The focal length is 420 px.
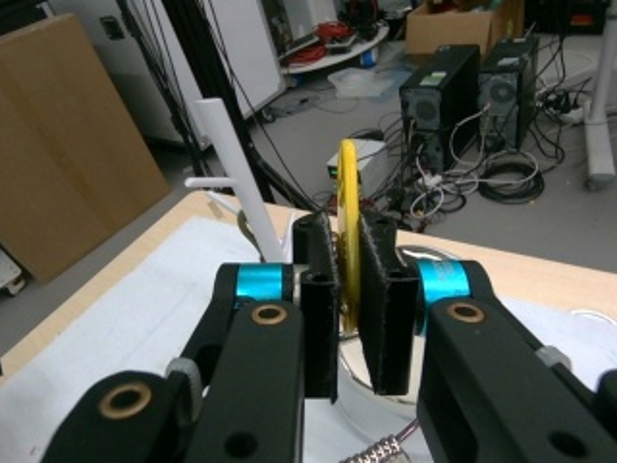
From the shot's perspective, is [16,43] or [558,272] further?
[16,43]

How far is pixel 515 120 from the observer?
157.3 cm

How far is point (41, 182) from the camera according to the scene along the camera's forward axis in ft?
5.427

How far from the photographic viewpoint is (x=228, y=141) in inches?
12.93

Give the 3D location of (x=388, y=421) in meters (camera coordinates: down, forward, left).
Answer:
(0.156, 0.346, -0.066)

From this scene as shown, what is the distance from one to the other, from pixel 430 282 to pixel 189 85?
6.187ft

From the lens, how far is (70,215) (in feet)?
5.819

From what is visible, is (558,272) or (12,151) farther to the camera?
(12,151)

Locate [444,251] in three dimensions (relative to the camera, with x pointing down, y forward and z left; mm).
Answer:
(24, 511, -164)

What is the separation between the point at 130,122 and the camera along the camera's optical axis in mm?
1897

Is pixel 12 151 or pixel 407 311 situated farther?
pixel 12 151

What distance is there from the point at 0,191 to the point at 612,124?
93.12 inches

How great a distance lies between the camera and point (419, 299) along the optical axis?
0.269 feet

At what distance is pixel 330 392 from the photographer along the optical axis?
82 millimetres

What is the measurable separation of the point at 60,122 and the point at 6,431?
5.002ft

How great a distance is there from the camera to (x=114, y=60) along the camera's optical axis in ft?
6.907

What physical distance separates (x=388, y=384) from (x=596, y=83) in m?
1.818
